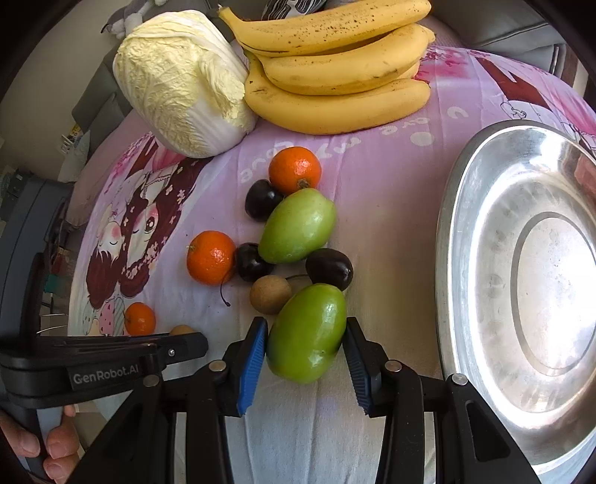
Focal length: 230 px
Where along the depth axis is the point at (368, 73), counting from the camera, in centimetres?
12.2 cm, roughly.

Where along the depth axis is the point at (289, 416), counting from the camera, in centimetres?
12.0 cm, roughly.

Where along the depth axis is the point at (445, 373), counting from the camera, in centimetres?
7.5 cm, roughly.

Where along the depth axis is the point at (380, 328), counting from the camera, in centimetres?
11.9 cm, roughly.

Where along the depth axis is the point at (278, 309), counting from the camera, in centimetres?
13.7 cm, roughly.

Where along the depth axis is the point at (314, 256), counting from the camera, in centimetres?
13.0 cm, roughly.

